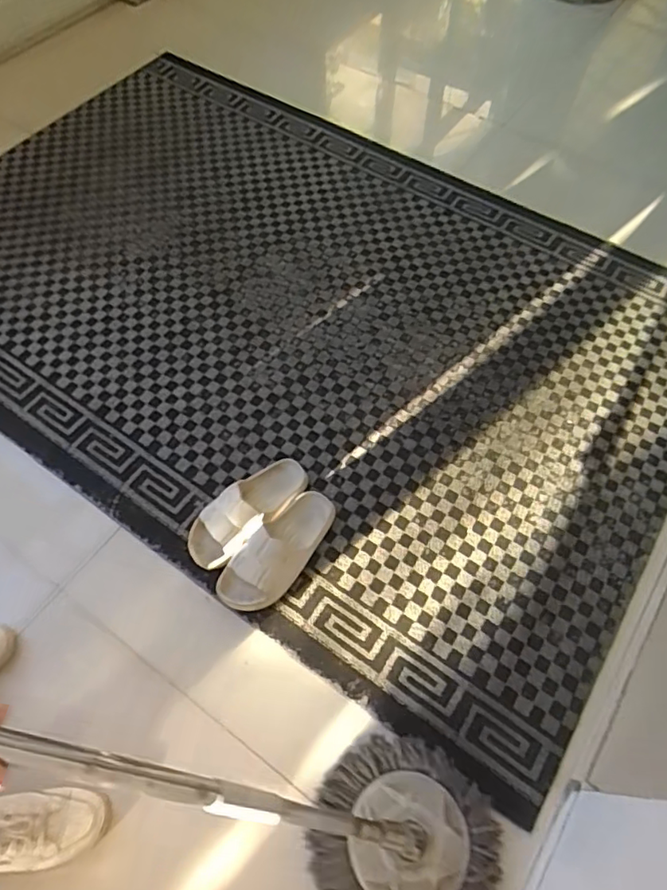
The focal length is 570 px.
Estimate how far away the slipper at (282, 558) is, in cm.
94.2
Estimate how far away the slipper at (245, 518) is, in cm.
98.0
